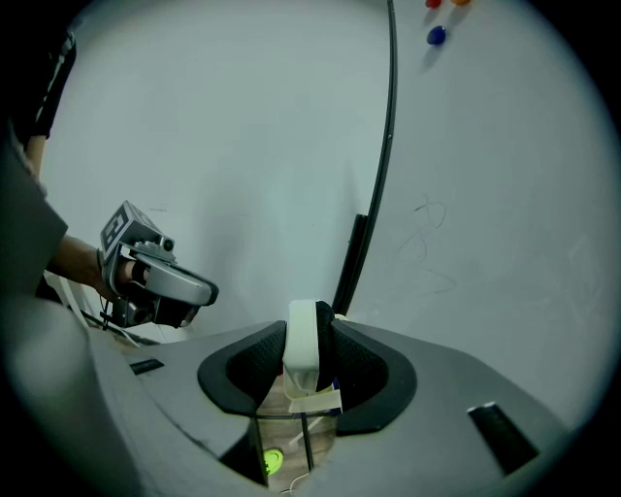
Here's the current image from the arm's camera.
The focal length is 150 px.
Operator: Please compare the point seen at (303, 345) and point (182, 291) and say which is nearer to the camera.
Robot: the point seen at (303, 345)
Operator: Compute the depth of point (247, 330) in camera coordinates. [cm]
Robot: about 8.3 centimeters
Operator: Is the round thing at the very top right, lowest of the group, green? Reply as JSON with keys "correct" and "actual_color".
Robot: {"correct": false, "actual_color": "blue"}
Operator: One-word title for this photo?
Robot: Whiteboard
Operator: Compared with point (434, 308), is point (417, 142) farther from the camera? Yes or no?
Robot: yes
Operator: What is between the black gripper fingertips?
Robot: a white block-like object
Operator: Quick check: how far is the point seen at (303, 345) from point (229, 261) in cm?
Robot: about 64.5 centimeters
